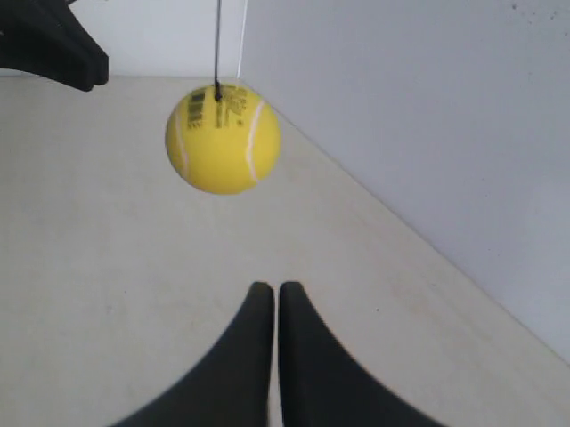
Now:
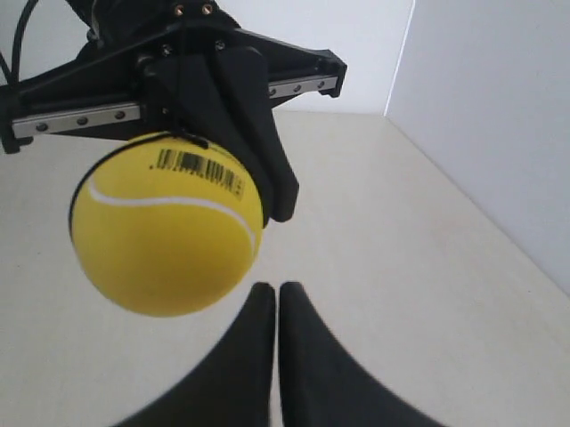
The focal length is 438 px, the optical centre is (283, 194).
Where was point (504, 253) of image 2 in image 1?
[337, 178]
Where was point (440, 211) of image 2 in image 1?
[289, 153]
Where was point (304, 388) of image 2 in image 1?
on the gripper
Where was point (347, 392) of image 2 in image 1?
on the gripper
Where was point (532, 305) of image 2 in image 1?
[355, 211]
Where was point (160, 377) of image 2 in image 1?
[71, 300]
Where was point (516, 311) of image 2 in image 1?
[344, 217]
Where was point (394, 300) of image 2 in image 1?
[257, 221]
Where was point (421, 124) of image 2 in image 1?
[270, 83]
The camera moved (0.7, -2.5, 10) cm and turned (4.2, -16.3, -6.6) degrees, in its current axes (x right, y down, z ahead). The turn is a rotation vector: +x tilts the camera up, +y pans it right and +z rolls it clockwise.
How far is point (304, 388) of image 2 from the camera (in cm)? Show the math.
Same point in image 1: it moves with the camera, so can't triangulate
Estimated depth: about 6.9 cm
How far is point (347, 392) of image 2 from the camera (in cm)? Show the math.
Same point in image 1: it moves with the camera, so can't triangulate
Estimated depth: about 6.8 cm
